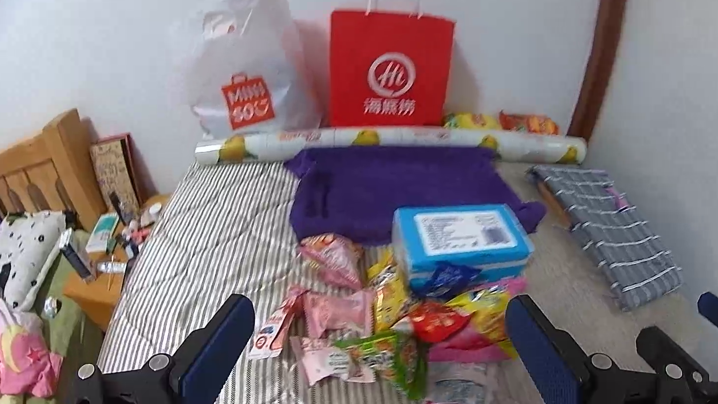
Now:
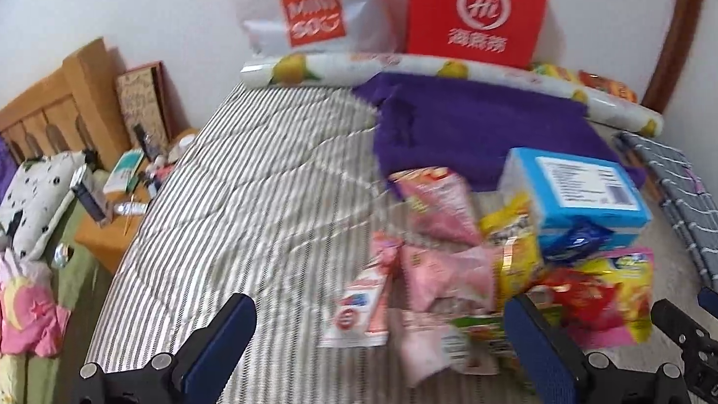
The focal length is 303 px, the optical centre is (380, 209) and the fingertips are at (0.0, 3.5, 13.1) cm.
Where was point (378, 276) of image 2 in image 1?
[282, 314]
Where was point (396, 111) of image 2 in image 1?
[313, 186]
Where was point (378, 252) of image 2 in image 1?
[285, 298]
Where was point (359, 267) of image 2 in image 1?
[278, 309]
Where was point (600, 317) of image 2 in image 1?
[460, 339]
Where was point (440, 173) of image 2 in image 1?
[329, 239]
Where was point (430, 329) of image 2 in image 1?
[320, 350]
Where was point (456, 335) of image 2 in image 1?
[339, 353]
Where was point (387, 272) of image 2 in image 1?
[288, 311]
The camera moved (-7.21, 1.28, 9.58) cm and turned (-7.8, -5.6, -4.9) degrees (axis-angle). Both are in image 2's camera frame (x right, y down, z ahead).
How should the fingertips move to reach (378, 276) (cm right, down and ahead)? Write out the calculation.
Match in image 1: (282, 314)
Lens distortion: too large to triangulate
Depth by eye ≈ 19.2 cm
Right of the camera = (x - centre x) × depth / focal length = (378 - 380) × 19.2 / 303 = -0.1 cm
Down from the camera = (y - centre y) × depth / focal length = (276 - 209) × 19.2 / 303 = 4.2 cm
Offset = (right, down, depth) - fingertips = (-0.1, 4.2, 19.2) - (0.0, 3.5, 13.1) = (-0.1, 0.7, 6.1) cm
If I closed now, would that point be between the fingertips? no
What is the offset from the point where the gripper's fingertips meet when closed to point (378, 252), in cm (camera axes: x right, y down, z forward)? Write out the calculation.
Match in image 1: (285, 298)
Lens distortion: too large to triangulate
Depth by eye ≈ 21.5 cm
Right of the camera = (x - centre x) × depth / focal length = (378 - 380) × 21.5 / 303 = -0.1 cm
Down from the camera = (y - centre y) × depth / focal length = (252 - 209) × 21.5 / 303 = 3.1 cm
Offset = (right, down, depth) - fingertips = (-0.1, 3.1, 21.5) - (0.0, 3.5, 13.1) = (-0.1, -0.4, 8.4) cm
If I closed now, would that point be between the fingertips? no
